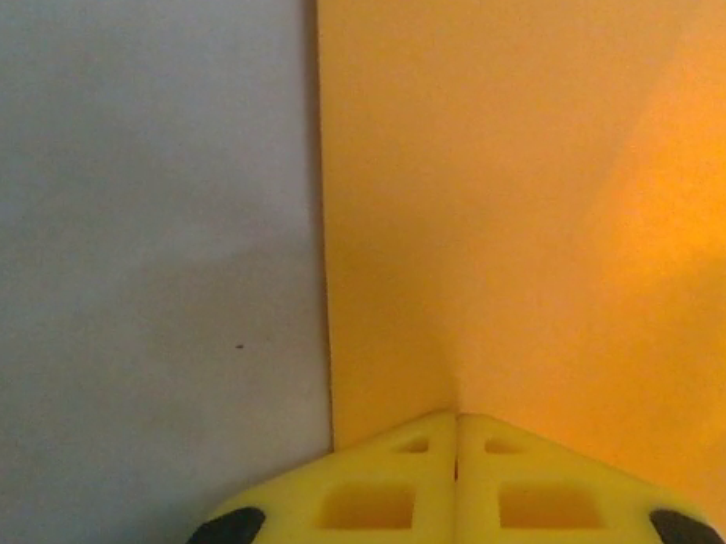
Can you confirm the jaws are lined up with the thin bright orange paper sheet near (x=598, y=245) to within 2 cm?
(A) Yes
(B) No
B
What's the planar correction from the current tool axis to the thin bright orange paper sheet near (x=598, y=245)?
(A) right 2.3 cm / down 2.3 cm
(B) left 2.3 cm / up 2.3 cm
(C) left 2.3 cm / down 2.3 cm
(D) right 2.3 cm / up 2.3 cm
D
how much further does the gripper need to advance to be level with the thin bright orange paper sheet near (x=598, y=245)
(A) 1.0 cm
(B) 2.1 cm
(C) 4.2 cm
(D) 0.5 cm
B
